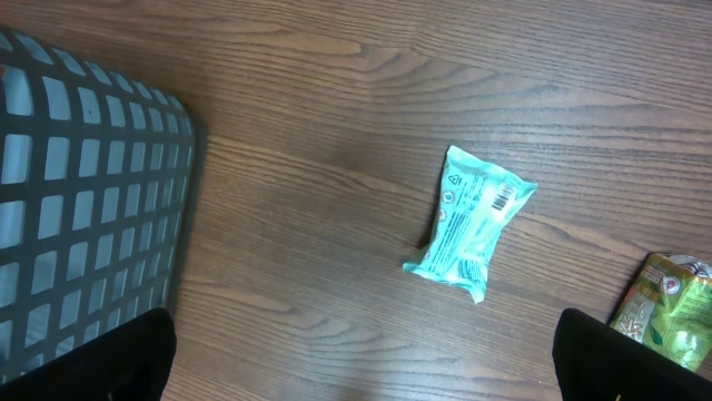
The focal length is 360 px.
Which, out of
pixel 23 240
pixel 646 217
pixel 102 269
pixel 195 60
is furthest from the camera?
pixel 195 60

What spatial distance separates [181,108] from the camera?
0.347 meters

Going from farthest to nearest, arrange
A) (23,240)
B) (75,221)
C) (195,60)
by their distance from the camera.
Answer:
(195,60), (75,221), (23,240)

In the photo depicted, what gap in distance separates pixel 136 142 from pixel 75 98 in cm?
5.7

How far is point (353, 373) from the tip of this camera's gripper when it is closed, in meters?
0.341

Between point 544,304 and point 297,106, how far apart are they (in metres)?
0.317

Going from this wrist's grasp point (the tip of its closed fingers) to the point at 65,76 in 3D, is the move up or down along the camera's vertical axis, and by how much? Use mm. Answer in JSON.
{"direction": "up", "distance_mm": 109}

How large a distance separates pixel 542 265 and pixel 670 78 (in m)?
0.196

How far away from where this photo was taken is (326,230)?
0.384 metres

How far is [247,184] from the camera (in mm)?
395

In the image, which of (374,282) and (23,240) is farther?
(374,282)

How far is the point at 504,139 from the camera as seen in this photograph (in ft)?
1.118

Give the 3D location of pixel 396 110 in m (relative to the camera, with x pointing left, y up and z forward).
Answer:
(-0.038, 0.090, 0.356)

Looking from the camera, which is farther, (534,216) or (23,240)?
(534,216)

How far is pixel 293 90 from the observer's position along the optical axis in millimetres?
373

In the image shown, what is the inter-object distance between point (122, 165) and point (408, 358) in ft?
1.055

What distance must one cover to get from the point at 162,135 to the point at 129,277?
4.88 inches

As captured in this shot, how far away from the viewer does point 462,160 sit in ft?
1.125

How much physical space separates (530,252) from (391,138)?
0.573 feet

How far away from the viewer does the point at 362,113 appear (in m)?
0.363

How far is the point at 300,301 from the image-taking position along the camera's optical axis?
0.400m

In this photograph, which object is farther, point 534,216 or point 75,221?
point 534,216

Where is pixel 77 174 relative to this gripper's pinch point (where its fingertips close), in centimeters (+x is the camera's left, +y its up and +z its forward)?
(17.5, 5.1, 12.9)

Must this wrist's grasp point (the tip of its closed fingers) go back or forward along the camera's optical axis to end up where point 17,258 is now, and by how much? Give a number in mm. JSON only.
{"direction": "forward", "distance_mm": 103}

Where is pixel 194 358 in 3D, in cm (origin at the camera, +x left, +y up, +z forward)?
(19.9, -19.0, 43.6)

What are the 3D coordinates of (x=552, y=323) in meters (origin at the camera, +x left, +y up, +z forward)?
(-0.191, -0.119, 0.352)

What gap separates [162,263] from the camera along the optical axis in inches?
14.07
